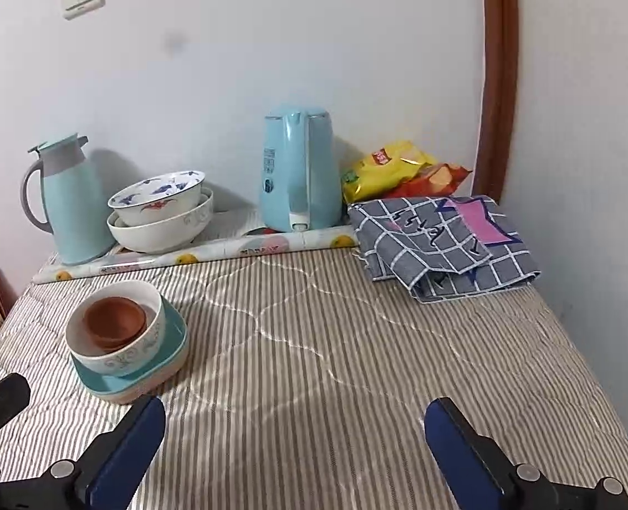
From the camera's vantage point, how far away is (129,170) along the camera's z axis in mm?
614

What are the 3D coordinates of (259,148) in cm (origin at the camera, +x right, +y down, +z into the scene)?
(-10.4, -21.3, 64.5)

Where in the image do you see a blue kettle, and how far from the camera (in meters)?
(300, 172), 0.467 meters

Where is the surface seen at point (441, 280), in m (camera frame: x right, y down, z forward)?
(0.179, 0.032, 0.455)

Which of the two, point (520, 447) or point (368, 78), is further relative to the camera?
point (368, 78)

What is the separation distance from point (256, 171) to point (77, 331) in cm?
46.4

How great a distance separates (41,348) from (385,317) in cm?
49.3

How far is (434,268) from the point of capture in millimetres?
414

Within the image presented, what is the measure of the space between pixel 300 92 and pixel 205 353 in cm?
49.5

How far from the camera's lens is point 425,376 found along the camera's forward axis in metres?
0.34

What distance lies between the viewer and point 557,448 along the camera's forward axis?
0.800 feet

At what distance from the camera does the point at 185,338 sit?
341 mm

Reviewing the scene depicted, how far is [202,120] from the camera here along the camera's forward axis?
59.7cm

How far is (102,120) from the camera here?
55.1 cm

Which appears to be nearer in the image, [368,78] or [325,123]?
[325,123]

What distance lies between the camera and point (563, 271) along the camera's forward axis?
51.4cm

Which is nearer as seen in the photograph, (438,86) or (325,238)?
(325,238)

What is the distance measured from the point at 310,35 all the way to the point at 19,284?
938 millimetres
